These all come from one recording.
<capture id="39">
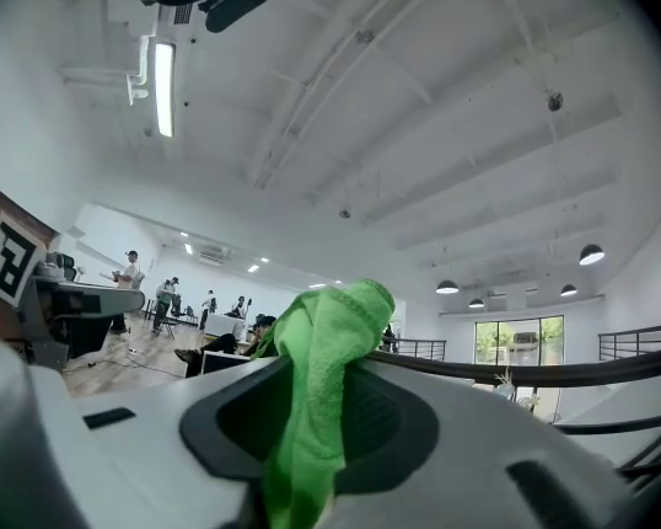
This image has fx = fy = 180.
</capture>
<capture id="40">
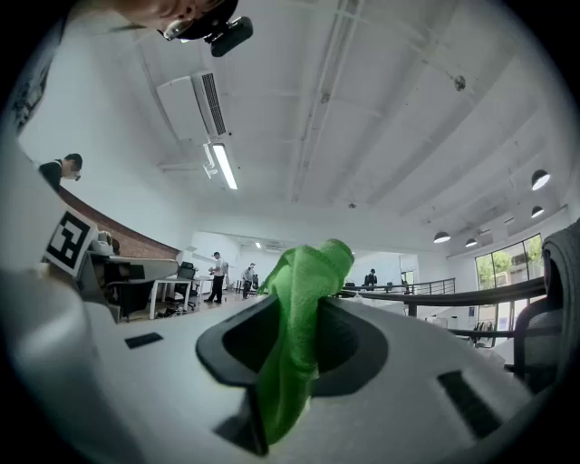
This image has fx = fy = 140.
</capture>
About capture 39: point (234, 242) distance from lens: 2.89 metres
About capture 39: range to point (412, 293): 5.37 metres
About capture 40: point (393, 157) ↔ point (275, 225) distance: 3.45 metres
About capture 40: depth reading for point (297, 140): 2.19 metres
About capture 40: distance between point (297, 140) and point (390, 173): 2.43 metres
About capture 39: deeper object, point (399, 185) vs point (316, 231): point (316, 231)
